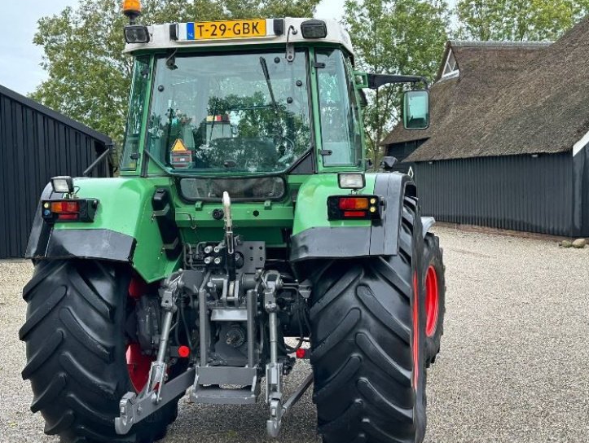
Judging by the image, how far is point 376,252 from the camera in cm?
393

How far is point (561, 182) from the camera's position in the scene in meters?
18.8

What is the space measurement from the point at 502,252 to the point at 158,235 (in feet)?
47.5

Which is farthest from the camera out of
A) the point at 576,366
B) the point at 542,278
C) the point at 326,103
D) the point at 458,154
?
the point at 458,154

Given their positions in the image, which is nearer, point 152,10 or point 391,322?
point 391,322

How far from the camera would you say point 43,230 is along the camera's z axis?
4306mm

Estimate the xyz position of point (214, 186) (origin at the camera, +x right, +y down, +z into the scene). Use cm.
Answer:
(-49, -21, 469)

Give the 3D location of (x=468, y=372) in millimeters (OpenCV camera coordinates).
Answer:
(1506, 1306, 6521)

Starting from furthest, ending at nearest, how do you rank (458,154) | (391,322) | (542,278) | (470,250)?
(458,154) > (470,250) > (542,278) > (391,322)

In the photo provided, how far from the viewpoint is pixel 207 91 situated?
4.81 m

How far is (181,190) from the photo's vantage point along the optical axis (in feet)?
15.5

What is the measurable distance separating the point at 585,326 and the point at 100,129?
33.4 m

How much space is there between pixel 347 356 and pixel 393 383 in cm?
28

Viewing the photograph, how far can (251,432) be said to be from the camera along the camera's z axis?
4.93 metres

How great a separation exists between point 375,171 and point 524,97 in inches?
768

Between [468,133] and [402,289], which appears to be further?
[468,133]

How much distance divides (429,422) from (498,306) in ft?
17.9

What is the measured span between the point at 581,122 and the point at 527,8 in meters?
37.5

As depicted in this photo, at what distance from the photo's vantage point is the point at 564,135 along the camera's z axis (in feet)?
60.9

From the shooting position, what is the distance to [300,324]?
451 centimetres

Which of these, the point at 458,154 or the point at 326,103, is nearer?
the point at 326,103

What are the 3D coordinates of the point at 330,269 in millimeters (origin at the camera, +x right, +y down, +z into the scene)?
(196, 265, 4133)

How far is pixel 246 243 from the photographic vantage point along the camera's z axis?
4.62 metres
